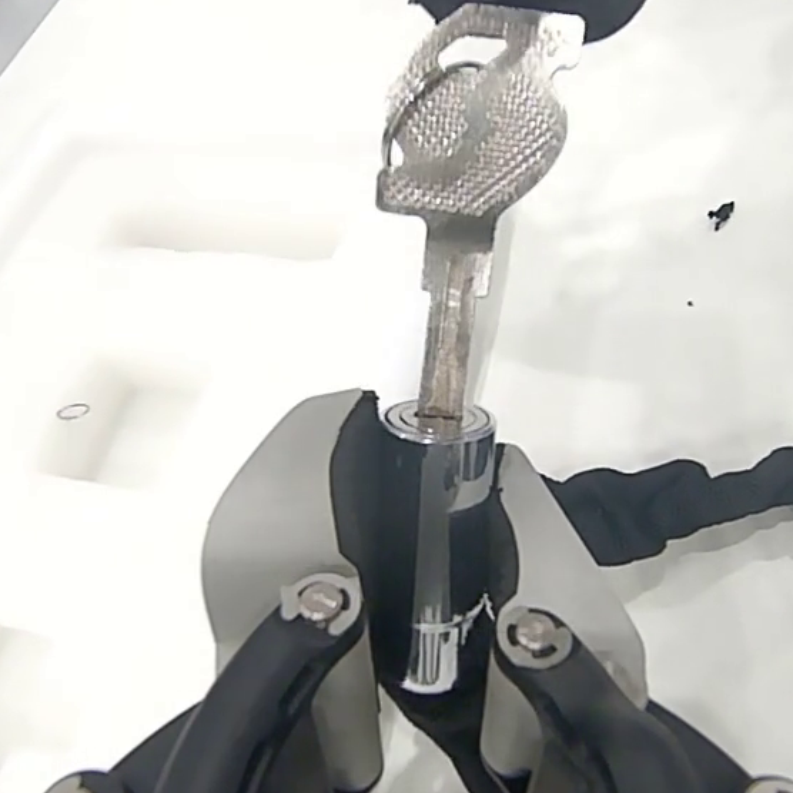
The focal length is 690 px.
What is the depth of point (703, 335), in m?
0.238
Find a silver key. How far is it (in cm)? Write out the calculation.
Position in the image: (469, 134)
Edges: (426, 420), (496, 8)
Apparent size = √((496 − 426)² + (420 − 8)²) = 418 px
Real size ≈ 5.6 cm
Distance = focal length × real size / apparent size = 690 × 5.6 / 418 = 9.2 cm
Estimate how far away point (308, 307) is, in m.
0.229
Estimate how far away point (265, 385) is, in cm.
21.6
